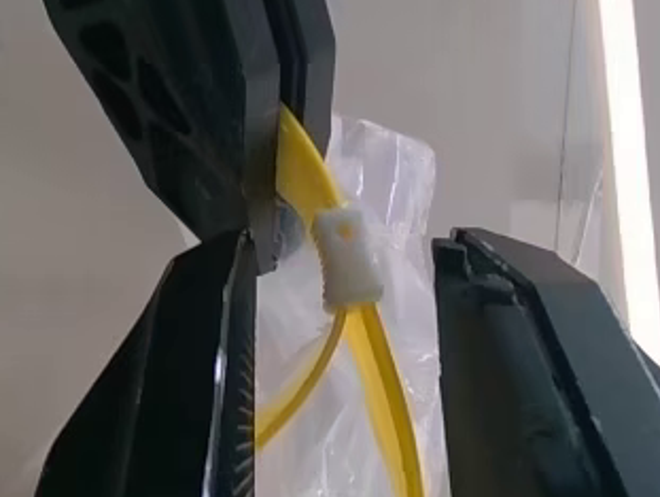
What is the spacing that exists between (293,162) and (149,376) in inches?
1.60

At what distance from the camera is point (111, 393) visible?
0.069 metres

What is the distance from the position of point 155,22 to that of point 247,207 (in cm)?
2.5

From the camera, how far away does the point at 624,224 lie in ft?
1.162

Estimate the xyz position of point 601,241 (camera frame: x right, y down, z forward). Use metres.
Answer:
(0.108, -0.003, 0.343)

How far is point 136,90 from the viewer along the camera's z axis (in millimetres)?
99

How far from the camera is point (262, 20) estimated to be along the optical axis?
9.4 cm

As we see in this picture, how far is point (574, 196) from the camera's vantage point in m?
0.329

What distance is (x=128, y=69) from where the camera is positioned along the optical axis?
0.097m

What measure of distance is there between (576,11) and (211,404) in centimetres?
29.8

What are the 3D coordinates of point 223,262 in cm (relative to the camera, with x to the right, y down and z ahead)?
(-1.0, 0.1, 8.2)

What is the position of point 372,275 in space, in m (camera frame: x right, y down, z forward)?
(0.005, 0.003, 0.096)

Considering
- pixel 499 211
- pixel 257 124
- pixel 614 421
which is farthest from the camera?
pixel 499 211

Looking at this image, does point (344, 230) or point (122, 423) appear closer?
point (122, 423)

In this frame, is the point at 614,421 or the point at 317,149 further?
the point at 317,149

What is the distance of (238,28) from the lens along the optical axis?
3.56 inches

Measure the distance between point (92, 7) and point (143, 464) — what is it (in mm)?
55

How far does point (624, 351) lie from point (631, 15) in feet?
1.048

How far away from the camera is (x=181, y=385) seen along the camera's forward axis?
6.9 centimetres

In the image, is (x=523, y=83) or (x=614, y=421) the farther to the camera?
(x=523, y=83)

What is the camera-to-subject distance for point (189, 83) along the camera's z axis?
9.2cm

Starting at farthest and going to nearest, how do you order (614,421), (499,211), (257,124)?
1. (499,211)
2. (257,124)
3. (614,421)

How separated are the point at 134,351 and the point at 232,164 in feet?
0.103
